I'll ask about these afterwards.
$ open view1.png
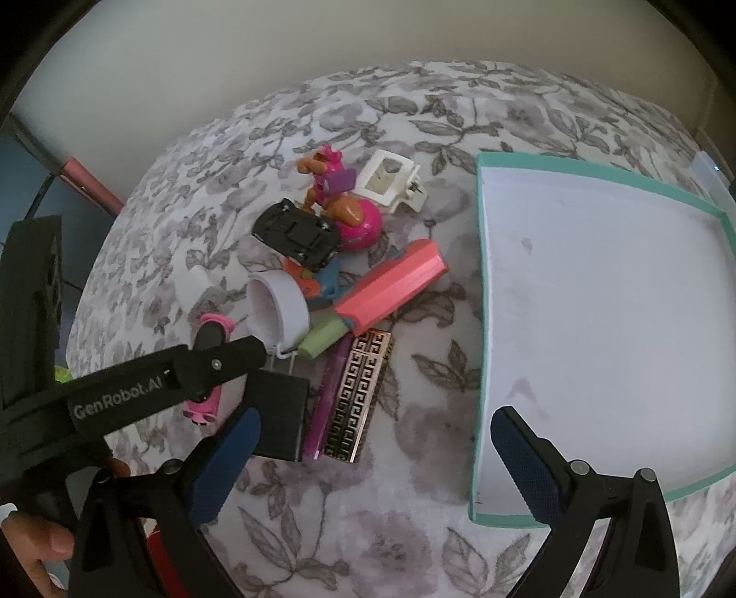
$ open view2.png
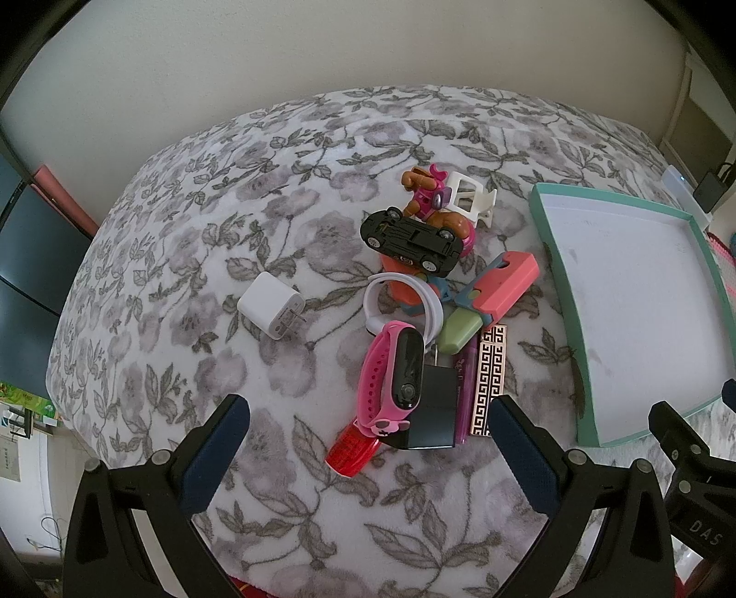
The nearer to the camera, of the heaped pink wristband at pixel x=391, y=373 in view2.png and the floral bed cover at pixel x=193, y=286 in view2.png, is the heaped pink wristband.
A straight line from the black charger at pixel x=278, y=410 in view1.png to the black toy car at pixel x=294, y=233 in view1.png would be 11 cm long.
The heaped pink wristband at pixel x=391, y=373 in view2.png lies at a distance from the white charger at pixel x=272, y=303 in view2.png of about 12 cm.
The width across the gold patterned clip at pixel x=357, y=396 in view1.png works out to 2 cm.
